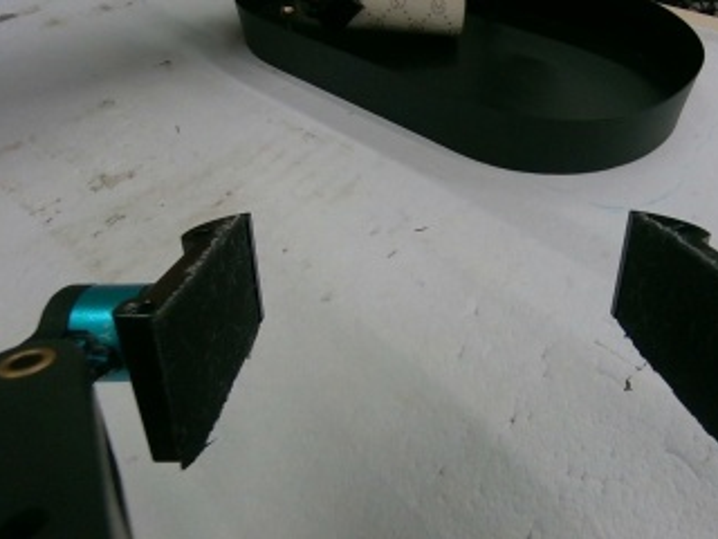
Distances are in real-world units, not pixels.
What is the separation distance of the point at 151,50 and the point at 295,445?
298mm

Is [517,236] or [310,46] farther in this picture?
[310,46]

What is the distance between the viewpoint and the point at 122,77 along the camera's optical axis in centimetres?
31.5

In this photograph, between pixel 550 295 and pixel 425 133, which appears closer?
pixel 550 295

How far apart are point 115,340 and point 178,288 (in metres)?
0.013

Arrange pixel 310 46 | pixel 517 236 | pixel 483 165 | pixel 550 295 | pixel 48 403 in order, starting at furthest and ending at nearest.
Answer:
pixel 310 46 > pixel 483 165 > pixel 517 236 > pixel 550 295 > pixel 48 403

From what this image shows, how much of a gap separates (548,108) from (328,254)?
0.487ft

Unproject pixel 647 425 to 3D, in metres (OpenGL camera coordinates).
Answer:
(0.088, -0.048, -0.142)

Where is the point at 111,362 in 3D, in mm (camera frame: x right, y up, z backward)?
(-39, -15, -80)

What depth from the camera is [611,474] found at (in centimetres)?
13.4

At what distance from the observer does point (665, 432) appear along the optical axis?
0.458 feet

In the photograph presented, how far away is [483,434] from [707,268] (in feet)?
0.288

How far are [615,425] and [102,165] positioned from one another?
257 millimetres

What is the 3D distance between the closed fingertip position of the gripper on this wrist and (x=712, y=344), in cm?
5.4

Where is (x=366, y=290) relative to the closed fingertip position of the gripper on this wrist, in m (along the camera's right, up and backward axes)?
(-0.015, -0.002, -0.076)

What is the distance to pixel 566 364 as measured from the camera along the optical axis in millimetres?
158

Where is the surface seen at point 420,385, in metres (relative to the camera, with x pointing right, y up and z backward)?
(0.021, -0.038, -0.159)

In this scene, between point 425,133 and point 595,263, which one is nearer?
point 595,263

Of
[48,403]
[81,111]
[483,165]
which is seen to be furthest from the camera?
[81,111]

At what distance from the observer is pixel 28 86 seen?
31.7cm

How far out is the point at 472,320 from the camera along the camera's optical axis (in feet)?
0.568

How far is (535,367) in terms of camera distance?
159 millimetres

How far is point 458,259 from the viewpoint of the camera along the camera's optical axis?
192 millimetres

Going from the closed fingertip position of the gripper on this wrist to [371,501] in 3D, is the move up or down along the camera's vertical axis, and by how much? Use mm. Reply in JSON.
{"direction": "down", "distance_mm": 59}

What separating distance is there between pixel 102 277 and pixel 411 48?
0.736ft

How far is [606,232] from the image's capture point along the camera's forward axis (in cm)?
19.4

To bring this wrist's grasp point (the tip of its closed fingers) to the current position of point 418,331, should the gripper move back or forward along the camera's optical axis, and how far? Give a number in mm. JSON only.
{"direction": "forward", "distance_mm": 61}
